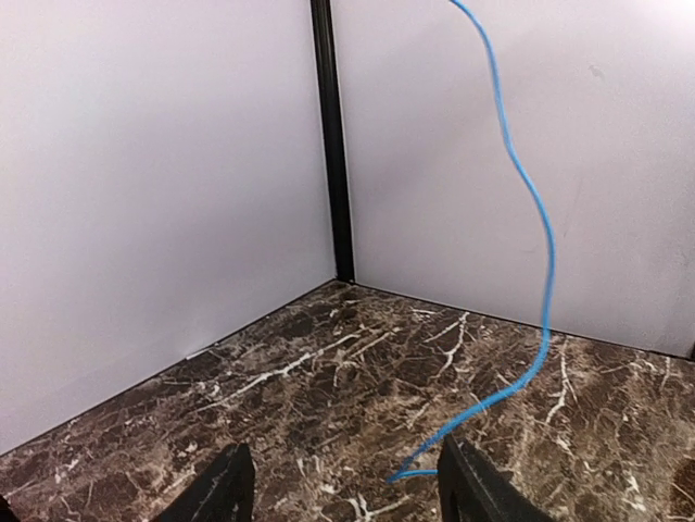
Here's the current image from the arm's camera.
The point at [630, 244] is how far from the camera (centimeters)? 44.8 cm
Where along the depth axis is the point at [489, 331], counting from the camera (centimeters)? 53.2 cm
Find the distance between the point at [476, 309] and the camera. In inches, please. 26.3 in
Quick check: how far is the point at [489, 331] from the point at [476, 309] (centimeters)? 14.1 cm
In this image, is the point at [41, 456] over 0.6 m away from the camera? no
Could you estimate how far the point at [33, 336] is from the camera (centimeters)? 37.2 cm
